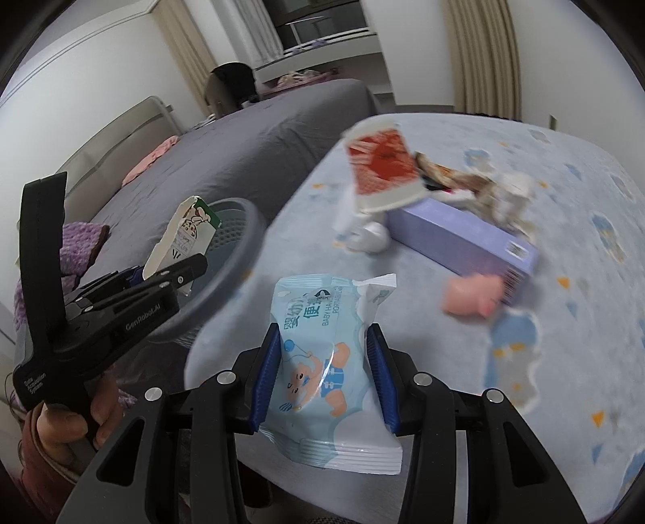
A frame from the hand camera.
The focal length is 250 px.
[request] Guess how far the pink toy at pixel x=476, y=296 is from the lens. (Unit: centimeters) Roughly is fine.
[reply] Approximately 15 centimetres
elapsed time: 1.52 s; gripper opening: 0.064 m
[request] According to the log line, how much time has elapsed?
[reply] 1.52 s
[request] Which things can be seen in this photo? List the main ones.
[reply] Wipes pack, purple box, pink toy, crumpled paper, table, laundry basket, bed, curtains, grippers
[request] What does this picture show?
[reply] A gripper's black and blue jaws are around a light blue packet on a cloth-covered table in a bedroom, with a second hand-held gripper at the left.
